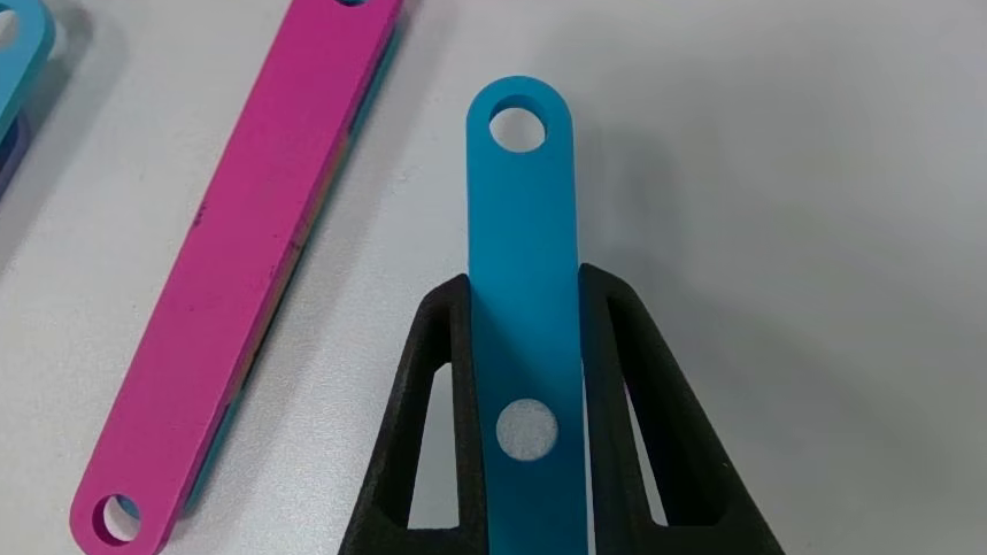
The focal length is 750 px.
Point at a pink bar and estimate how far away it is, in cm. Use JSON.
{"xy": [284, 146], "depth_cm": 14.0}
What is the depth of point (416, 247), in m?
0.15
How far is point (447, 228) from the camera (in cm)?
14.9
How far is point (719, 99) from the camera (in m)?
0.15
